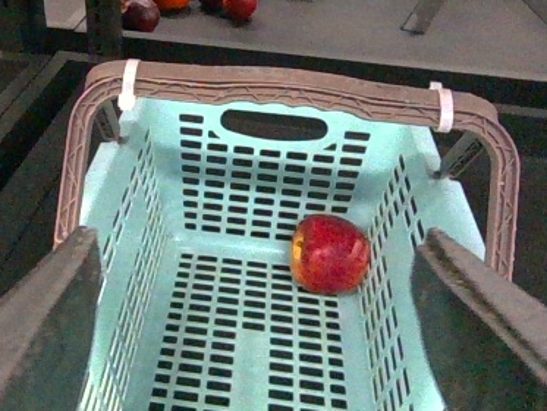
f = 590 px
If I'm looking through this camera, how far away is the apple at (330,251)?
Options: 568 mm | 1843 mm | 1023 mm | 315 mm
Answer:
568 mm
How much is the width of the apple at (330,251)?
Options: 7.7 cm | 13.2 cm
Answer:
7.7 cm
